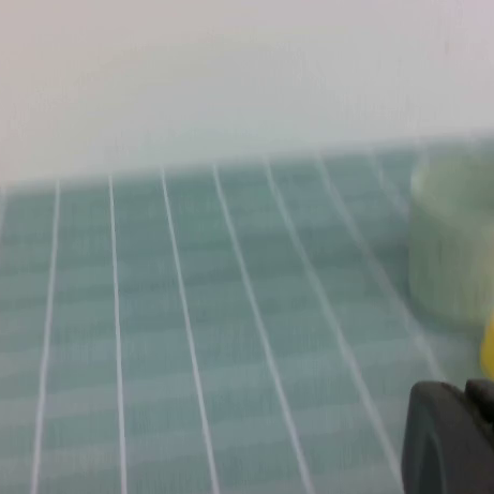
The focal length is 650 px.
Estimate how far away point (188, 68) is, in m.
0.600
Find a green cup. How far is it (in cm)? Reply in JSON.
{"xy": [477, 206], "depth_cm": 44.9}
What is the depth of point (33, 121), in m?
0.608
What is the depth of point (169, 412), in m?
0.402
